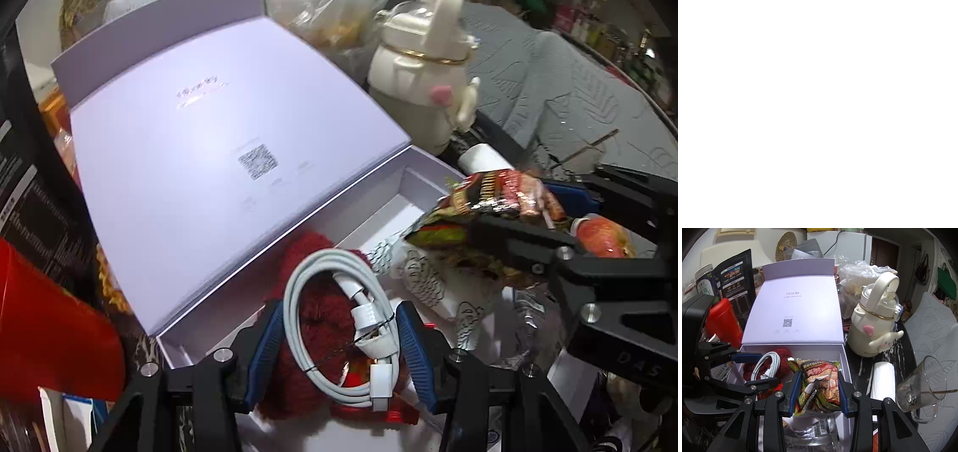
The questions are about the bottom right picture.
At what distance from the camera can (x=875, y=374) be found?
19.4 cm

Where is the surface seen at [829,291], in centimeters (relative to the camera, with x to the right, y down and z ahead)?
(2.8, -13.7, 24.1)

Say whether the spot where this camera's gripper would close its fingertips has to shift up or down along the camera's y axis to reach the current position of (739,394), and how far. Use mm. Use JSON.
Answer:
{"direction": "down", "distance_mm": 17}

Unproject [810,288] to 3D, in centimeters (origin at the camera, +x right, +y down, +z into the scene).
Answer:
(-1.7, -14.5, 24.4)

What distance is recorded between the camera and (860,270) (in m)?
0.223

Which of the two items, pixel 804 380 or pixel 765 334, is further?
pixel 765 334

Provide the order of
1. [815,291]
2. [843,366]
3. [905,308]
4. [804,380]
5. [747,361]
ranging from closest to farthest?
1. [804,380]
2. [747,361]
3. [843,366]
4. [815,291]
5. [905,308]

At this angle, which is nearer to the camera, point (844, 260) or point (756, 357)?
point (756, 357)

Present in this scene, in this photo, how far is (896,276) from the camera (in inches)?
4.44

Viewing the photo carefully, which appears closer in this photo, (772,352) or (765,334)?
(772,352)

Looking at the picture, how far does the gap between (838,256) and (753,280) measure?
0.452 m

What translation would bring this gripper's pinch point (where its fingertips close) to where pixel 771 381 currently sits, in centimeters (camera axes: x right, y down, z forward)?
(-6.6, 1.4, 0.4)

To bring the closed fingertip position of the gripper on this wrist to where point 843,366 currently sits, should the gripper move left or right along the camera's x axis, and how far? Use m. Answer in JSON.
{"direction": "right", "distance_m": 0.044}

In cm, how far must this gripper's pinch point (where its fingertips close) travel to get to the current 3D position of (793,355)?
10.6

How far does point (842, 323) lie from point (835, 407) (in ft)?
0.900

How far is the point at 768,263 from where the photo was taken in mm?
349

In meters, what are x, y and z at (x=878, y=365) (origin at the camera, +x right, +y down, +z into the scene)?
(0.133, 0.043, 0.201)

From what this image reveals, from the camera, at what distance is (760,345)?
19.8cm

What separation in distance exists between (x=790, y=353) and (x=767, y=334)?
0.206 feet

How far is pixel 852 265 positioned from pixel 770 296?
0.249m

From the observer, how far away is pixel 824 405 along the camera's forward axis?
0.306 feet

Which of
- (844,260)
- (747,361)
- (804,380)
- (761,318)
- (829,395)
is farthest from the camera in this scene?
(844,260)

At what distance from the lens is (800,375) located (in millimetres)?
110

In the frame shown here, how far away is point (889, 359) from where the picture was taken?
0.240m

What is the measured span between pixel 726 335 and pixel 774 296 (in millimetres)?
170

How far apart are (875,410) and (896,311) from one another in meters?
0.164

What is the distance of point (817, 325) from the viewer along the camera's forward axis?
0.684ft
